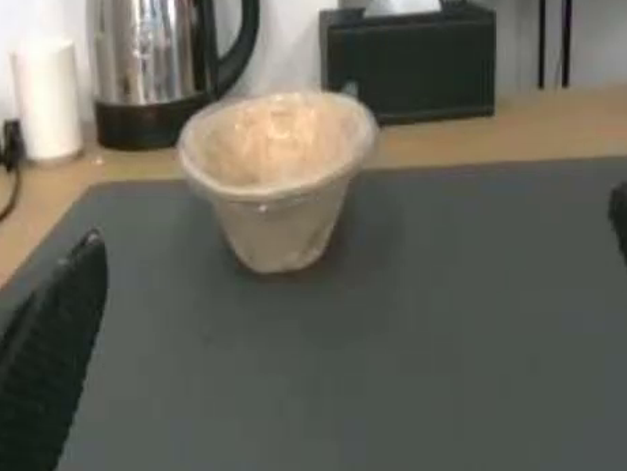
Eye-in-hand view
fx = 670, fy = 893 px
Estimate the distance from the camera to the spot at (26, 95). Measure in centimetres. 70.5
Estimate the camera's range to the spot at (206, 89). Measure in centimetres. 78.0
What's the depth of the spot at (604, 135) in this frame (centimetres)? 69.9
How much greater is the camera distance to the spot at (177, 210) than to the spot at (464, 324) (centimetres)? 18.8
What is the Euclidean distance between the spot at (524, 128) and the spot at (177, 210) (centimetres)? 39.1
Given the spot at (227, 323) and the spot at (524, 128), return the one farther from the camera. spot at (524, 128)
The spot at (464, 324) and the spot at (26, 95): distance (centimetres)? 52.6
